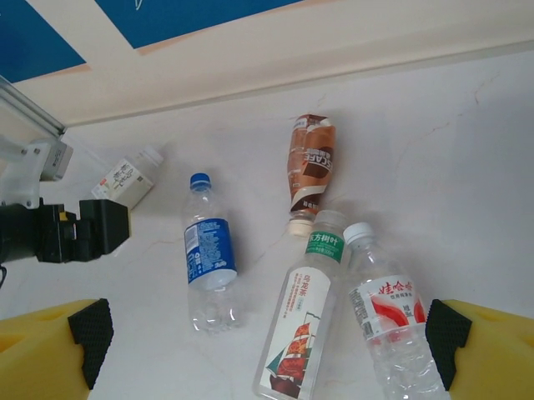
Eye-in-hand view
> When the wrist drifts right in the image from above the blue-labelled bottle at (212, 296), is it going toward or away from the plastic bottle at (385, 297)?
toward
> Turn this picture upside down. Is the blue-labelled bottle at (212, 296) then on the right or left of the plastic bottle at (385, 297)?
right
